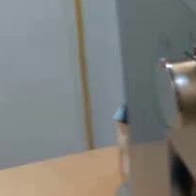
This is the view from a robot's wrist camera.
Find the distance between the round metal knob at pixel (192,90) and the camera. (Unit: meters) Leave out the unit.
0.283
Find the distance between the spot at pixel (141,183) and the camera. (Unit: meters) Leave out the unit.
0.464
Find the distance between the spot at pixel (11,45) and the camera. (Unit: meters) Leave out the unit.
1.125
Find the distance between the spot at pixel (191,45) and the camera. (Unit: meters) Leave out the unit.
0.290
Find the distance between the spot at pixel (109,162) and the camera. (Unit: meters) Leave out the unit.
0.694
Find the distance between the spot at pixel (146,157) and the camera. (Unit: meters) Leave out the unit.
0.432
Please report the distance between the lens and the spot at pixel (46,105). (Unit: meters) Leave out the unit.
1.203
